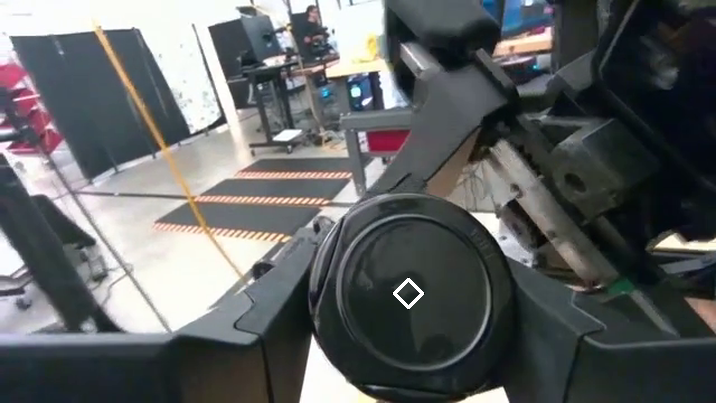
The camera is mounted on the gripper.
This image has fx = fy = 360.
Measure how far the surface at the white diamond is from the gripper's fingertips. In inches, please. 1.3
